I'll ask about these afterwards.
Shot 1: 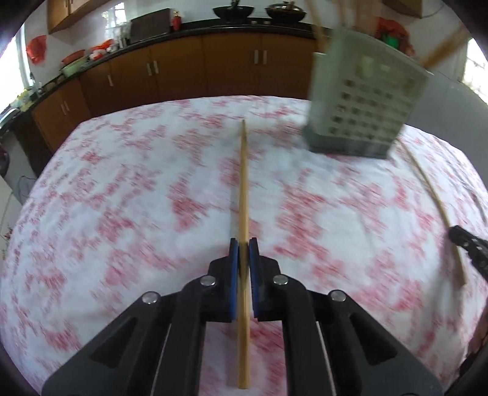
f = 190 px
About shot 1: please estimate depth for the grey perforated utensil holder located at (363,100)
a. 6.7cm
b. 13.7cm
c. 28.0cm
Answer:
b.
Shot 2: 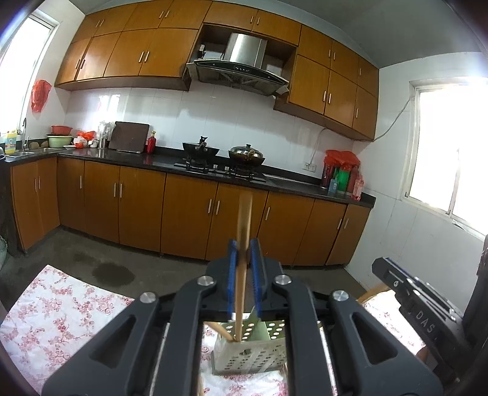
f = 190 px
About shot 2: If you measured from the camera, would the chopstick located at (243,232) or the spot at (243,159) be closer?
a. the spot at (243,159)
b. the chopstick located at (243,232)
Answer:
b.
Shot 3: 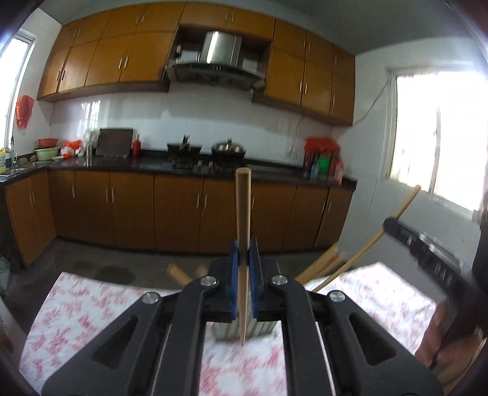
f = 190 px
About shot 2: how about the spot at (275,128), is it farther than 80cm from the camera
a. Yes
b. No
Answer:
a.
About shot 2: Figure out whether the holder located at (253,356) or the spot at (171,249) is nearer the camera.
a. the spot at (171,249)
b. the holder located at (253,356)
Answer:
b.
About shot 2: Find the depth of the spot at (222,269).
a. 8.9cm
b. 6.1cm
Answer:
a.
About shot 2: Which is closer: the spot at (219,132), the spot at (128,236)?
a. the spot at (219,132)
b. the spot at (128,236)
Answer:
b.
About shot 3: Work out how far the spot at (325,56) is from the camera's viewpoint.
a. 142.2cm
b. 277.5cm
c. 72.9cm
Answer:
a.
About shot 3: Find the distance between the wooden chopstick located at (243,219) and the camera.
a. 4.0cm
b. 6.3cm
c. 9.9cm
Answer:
c.
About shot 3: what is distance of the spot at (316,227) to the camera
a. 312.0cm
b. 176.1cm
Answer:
b.
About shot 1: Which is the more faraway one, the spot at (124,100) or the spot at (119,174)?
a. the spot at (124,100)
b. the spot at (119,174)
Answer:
a.
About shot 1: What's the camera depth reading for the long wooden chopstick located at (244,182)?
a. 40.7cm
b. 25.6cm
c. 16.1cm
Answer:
c.
